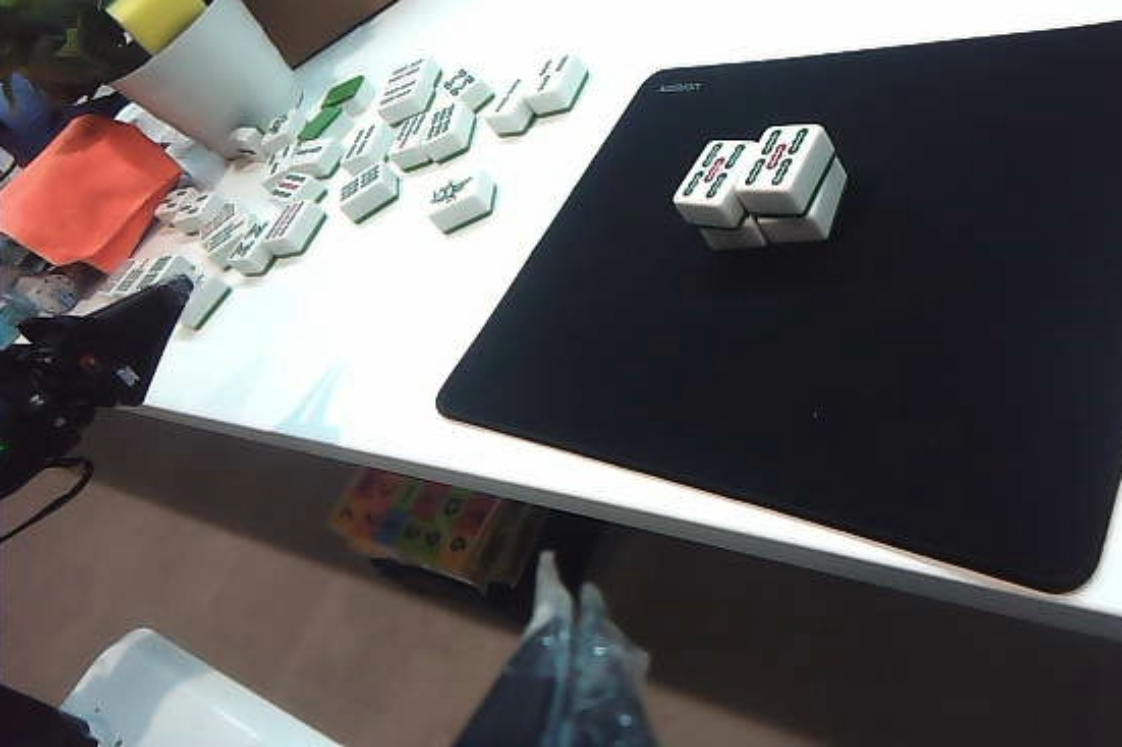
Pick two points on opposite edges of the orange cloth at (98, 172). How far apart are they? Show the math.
Actual span ≈ 16.3 cm
Edges: (43, 256), (129, 127)
Apparent span = √((129 - 43)² + (256 - 127)²) = 155 px
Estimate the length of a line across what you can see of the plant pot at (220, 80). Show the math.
Actual span ≈ 13.4 cm
Edges: (170, 123), (268, 37)
Apparent span = √((268 - 170)² + (123 - 37)²) = 130 px
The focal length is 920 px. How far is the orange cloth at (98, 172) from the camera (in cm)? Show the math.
Distance from the camera = focal length × actual span / apparent span = 920 × 16.3 / 155 = 96.7 cm
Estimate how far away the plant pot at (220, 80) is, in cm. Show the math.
Distance from the camera = focal length × actual span / apparent span = 920 × 13.4 / 130 = 94.8 cm
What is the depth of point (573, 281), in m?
0.55
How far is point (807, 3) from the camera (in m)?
0.63
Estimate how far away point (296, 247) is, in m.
0.77
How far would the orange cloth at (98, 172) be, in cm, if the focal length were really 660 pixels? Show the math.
Distance from the camera = focal length × actual span / apparent span = 660 × 16.3 / 155 = 69.4 cm
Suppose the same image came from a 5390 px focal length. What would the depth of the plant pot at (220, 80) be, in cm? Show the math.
Distance from the camera = focal length × actual span / apparent span = 5390 × 13.4 / 130 = 555.6 cm
